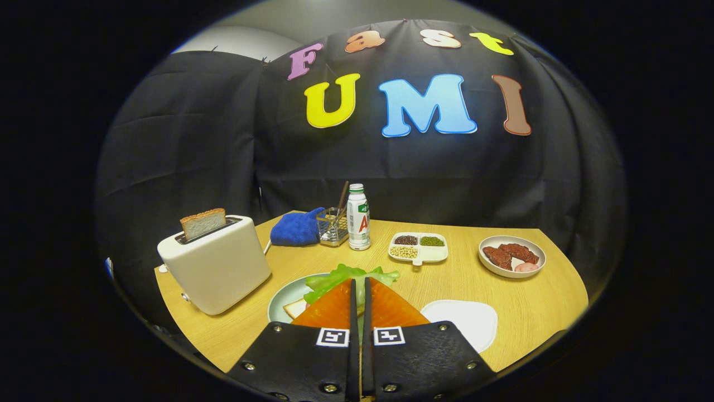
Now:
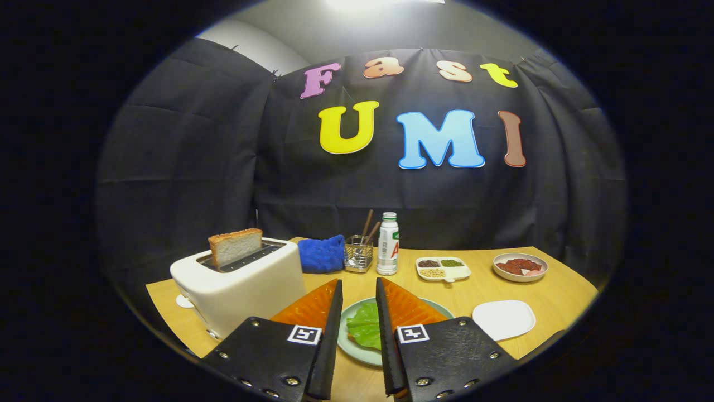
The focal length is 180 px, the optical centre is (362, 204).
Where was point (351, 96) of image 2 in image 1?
[334, 71]
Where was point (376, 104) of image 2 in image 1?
[357, 76]
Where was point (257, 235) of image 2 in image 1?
[220, 213]
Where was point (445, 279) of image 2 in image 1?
[413, 261]
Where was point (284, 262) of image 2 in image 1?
[238, 236]
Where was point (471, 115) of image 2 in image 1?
[459, 78]
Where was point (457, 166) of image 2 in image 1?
[445, 132]
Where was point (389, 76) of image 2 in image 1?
[370, 48]
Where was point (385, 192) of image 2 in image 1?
[370, 163]
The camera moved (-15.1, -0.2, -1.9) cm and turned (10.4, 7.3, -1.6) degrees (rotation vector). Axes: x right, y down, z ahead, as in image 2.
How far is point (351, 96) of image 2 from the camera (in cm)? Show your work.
Same point in image 1: (334, 71)
Lens distortion: too large to triangulate
Depth by eye ~ 75.2 cm
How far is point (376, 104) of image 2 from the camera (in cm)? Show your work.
Same point in image 1: (357, 76)
Lens distortion: too large to triangulate
Depth by eye ~ 71.9 cm
